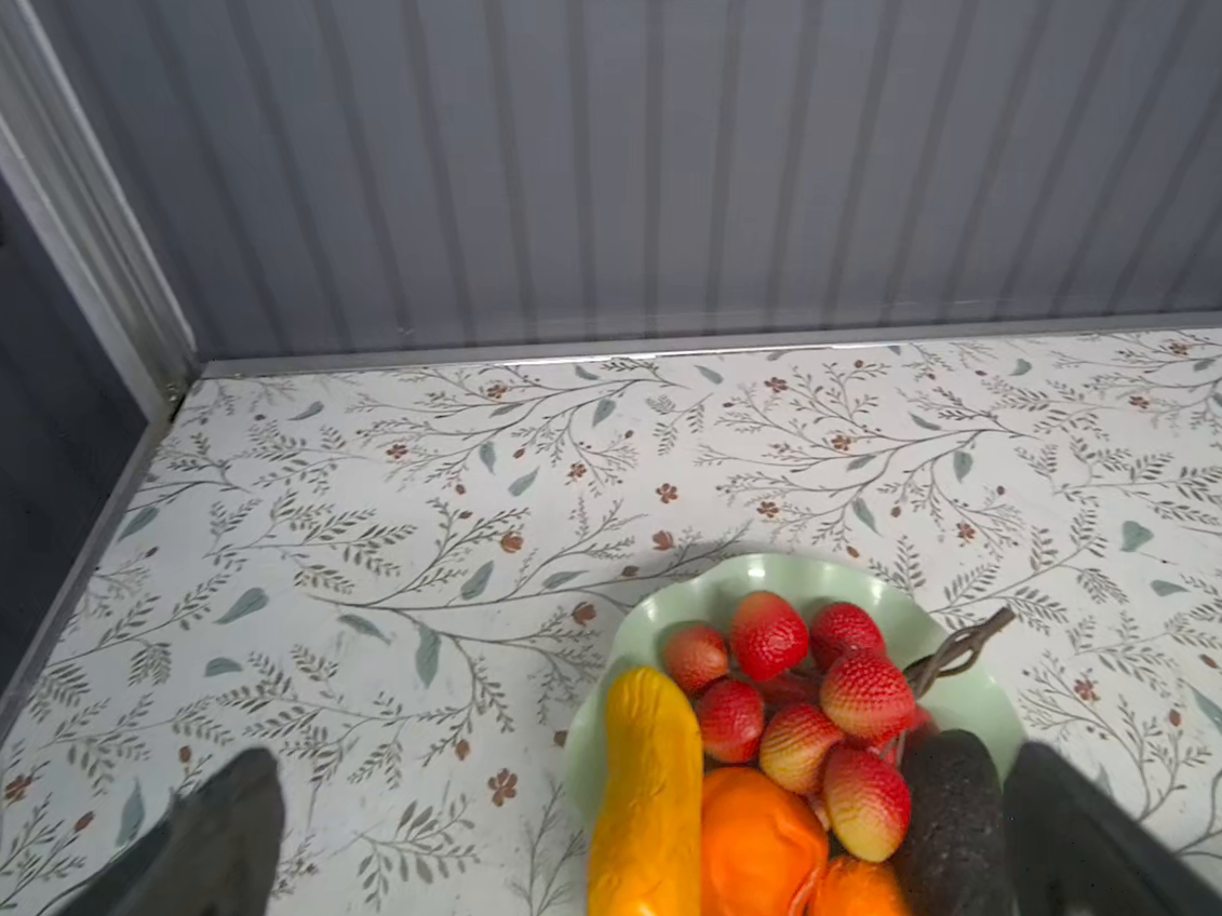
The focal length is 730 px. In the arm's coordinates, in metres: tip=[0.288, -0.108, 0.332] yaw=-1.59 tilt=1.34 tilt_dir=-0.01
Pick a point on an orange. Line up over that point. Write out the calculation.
Orange: pixel (765, 840)
Going straight down, the gripper lands: below the image
Offset right in the image ≈ 0.055 m
Offset up in the image ≈ 0.079 m
Image right, in the arm's axes = (cos(yaw), sin(yaw)) = (cos(-1.59), sin(-1.59)) = (-0.019, -1.000)
Image up, in the arm's axes = (-sin(yaw), cos(yaw)) = (1.000, -0.019)
Move = offset right × image right + offset up × image up = 0.055 × (-0.019, -1.000) + 0.079 × (1.000, -0.019) = (0.078, -0.057) m
New position = tip + move = (0.288, -0.108) + (0.078, -0.057) = (0.366, -0.165) m
Distance to move = √(0.078² + (-0.057)²) = 0.097 m
Lined up already (within 0.02 m)? 0.097 ≥ 0.02, so no
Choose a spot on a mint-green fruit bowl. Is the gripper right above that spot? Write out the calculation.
Mint-green fruit bowl: pixel (967, 701)
Going straight down, the gripper lands: below the image
Offset right in the image ≈ 0.172 m
Offset up in the image ≈ 0.146 m
Image right, in the arm's axes = (cos(yaw), sin(yaw)) = (cos(-1.59), sin(-1.59)) = (-0.019, -1.000)
Image up, in the arm's axes = (-sin(yaw), cos(yaw)) = (1.000, -0.019)
Move = offset right × image right + offset up × image up = 0.172 × (-0.019, -1.000) + 0.146 × (1.000, -0.019) = (0.143, -0.175) m
New position = tip + move = (0.288, -0.108) + (0.143, -0.175) = (0.431, -0.283) m
Distance to move = √(0.143² + (-0.175)²) = 0.226 m
Lined up (within 0.02 m)? 0.226 ≥ 0.02, so no
